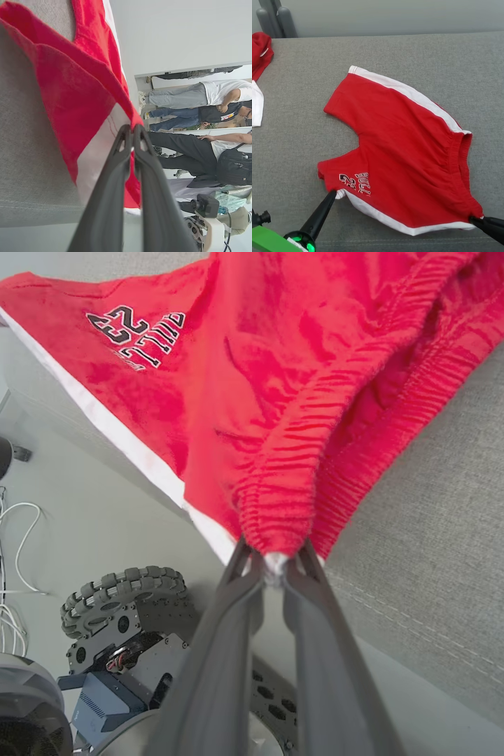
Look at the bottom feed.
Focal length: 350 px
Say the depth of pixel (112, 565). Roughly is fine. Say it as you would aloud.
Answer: Thirty inches
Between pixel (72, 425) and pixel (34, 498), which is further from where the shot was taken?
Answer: Pixel (34, 498)
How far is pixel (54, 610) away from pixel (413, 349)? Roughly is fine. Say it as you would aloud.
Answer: Thirty-eight inches
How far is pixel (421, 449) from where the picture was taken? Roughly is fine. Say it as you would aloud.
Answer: Six inches
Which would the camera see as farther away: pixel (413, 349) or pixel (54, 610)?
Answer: Pixel (54, 610)
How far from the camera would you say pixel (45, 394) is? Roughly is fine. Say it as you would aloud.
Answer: Sixteen inches
